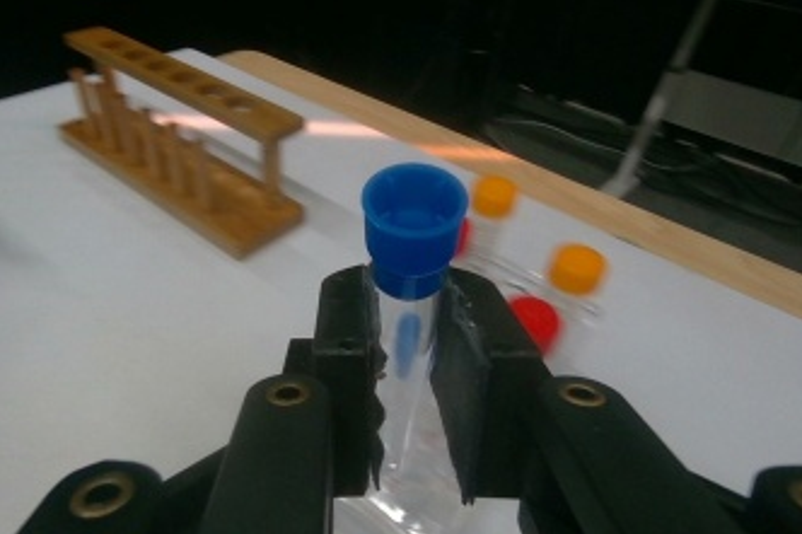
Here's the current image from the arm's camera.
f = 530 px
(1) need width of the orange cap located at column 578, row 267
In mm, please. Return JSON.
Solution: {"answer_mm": 20}
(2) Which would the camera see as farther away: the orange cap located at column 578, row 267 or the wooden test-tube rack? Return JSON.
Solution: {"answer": "wooden test-tube rack"}
